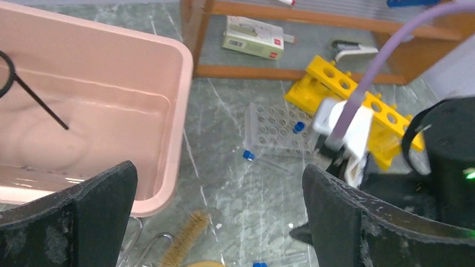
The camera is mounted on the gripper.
> Which vertical line of a 3x3 composition grid lies closer to the pink bin seen at [107, 72]: left or right?
Left.
> Hit the yellow tube rack seen at [329, 78] from its left side, as seen in the image: would it move toward the picture's middle?
No.
